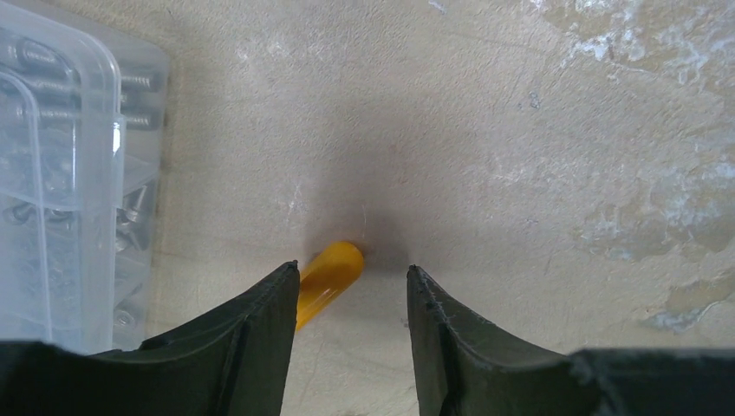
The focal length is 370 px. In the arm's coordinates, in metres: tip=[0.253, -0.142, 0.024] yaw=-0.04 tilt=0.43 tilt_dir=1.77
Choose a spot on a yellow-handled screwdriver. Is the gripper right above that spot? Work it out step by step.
Yellow-handled screwdriver: pixel (328, 276)
Where the gripper would land: (353, 270)
Gap right in the image ≈ -0.010 m
Gap up in the image ≈ -0.002 m
Image right, in the arm's axes = (cos(yaw), sin(yaw)) = (cos(-0.04), sin(-0.04)) = (0.999, -0.040)
Image up, in the arm's axes = (-sin(yaw), cos(yaw)) = (0.040, 0.999)
Move = gap right * image right + gap up * image up = -0.010 * (0.999, -0.040) + (-0.002) * (0.040, 0.999) = (-0.010, -0.002) m
New position = tip + move = (0.253, -0.142) + (-0.010, -0.002) = (0.243, -0.144) m
Distance to move = sqrt((-0.010)^2 + (-0.002)^2) = 0.010 m
Lined up (within 0.02 m)? 0.010 < 0.02, so yes
